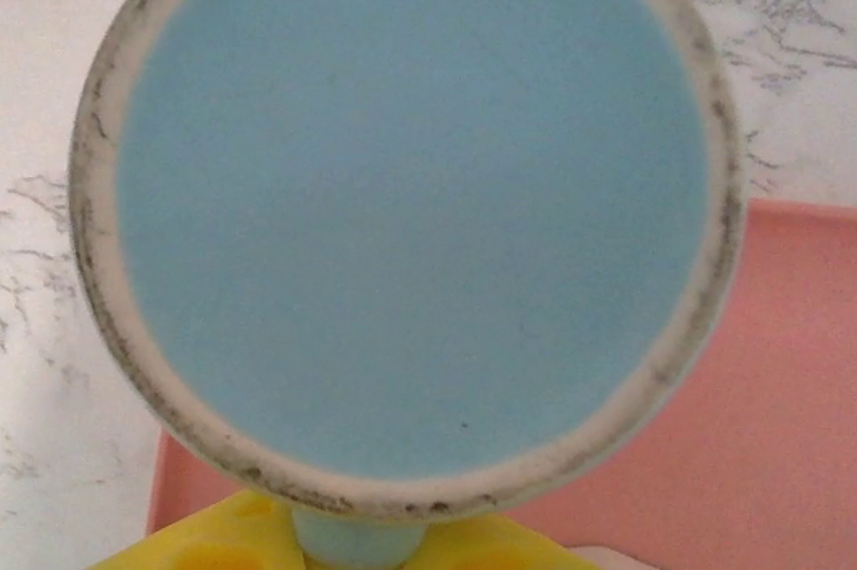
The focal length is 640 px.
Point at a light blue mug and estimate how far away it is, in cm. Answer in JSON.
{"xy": [406, 145], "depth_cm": 5.5}
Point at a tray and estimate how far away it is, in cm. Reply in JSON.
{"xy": [736, 495], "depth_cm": 16.9}
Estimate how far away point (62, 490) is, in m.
0.23
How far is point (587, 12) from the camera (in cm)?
5.3
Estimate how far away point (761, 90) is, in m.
0.17
